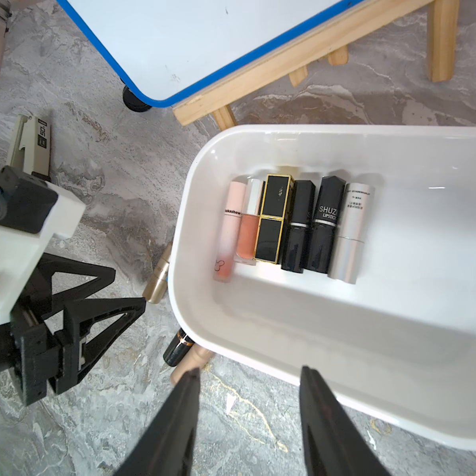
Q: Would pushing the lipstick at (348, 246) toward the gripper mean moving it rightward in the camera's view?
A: no
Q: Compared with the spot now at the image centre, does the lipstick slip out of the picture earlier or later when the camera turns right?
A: later
